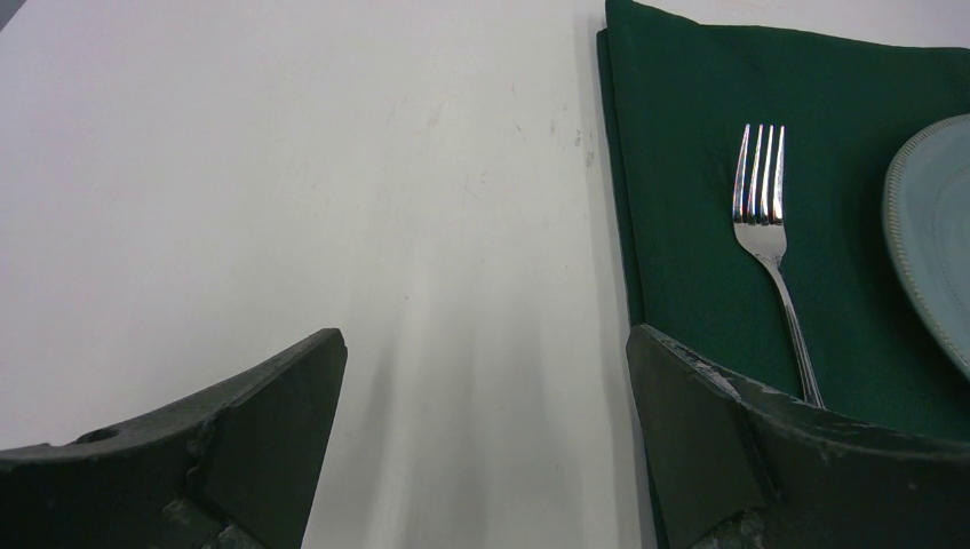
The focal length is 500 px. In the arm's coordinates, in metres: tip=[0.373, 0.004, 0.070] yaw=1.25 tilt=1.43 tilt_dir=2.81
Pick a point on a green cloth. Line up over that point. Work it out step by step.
Green cloth: at (698, 79)
Where the gripper would land: (479, 396)
Offset right in the image ≈ 0.128 m
Offset up in the image ≈ 0.187 m
Image right, in the arm's axes = (cos(yaw), sin(yaw)) = (cos(1.25), sin(1.25)) = (0.315, 0.949)
Image up, in the arm's axes = (-sin(yaw), cos(yaw)) = (-0.949, 0.315)
Move = offset right × image right + offset up × image up = 0.128 × (0.315, 0.949) + 0.187 × (-0.949, 0.315) = (-0.137, 0.180) m
Target = tip + move = (0.373, 0.004) + (-0.137, 0.180) = (0.236, 0.184) m
Distance to move = √((-0.137)² + 0.180²) = 0.226 m
Lined up to begin with (within 0.02 m)? 0.226 ≥ 0.02, so no
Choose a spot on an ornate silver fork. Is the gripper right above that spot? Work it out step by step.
Ornate silver fork: at (756, 208)
Where the gripper would land: (479, 396)
Offset right in the image ≈ 0.134 m
Offset up in the image ≈ 0.090 m
Image right, in the arm's axes = (cos(yaw), sin(yaw)) = (cos(1.25), sin(1.25)) = (0.315, 0.949)
Image up, in the arm's axes = (-sin(yaw), cos(yaw)) = (-0.949, 0.315)
Move = offset right × image right + offset up × image up = 0.134 × (0.315, 0.949) + 0.090 × (-0.949, 0.315) = (-0.043, 0.156) m
Target = tip + move = (0.373, 0.004) + (-0.043, 0.156) = (0.330, 0.160) m
Distance to move = √((-0.043)² + 0.156²) = 0.162 m
Lined up (within 0.02 m)? 0.162 ≥ 0.02, so no
